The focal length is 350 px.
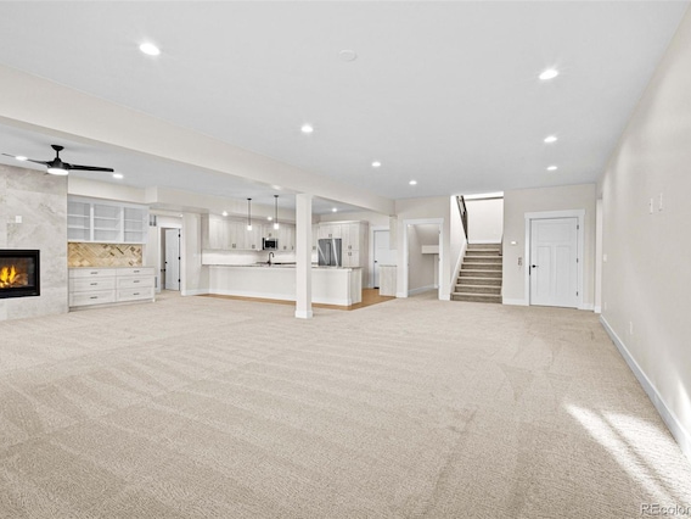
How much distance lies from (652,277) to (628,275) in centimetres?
113

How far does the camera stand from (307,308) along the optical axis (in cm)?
659

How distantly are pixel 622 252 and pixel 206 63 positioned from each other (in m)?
5.01

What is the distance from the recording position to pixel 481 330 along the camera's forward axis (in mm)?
5518

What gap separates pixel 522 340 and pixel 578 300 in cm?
410

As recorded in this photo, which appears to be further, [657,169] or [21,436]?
[657,169]

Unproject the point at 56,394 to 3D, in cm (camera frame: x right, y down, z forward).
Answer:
(-241, 112, 282)

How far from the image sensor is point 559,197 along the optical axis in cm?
820

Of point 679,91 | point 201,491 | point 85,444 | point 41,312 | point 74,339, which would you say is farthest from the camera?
point 41,312

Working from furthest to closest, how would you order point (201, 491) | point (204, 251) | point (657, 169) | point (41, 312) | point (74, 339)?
point (204, 251) → point (41, 312) → point (74, 339) → point (657, 169) → point (201, 491)

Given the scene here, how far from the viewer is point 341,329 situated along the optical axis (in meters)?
5.51

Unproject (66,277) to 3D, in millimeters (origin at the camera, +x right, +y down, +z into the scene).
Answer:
(-5703, 360, 6914)

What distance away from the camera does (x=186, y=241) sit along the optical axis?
402 inches

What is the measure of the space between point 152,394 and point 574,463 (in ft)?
9.84

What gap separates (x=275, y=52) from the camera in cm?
276

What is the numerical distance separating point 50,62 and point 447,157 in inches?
202

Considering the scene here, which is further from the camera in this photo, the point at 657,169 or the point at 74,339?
the point at 74,339

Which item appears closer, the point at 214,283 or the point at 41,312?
the point at 41,312

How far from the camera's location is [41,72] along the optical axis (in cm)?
300

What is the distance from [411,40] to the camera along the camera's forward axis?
2643 millimetres

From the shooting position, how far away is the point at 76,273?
7.22 meters

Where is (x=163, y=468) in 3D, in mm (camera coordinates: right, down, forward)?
(-984, 1125, 1854)

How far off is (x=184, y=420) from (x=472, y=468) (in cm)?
187
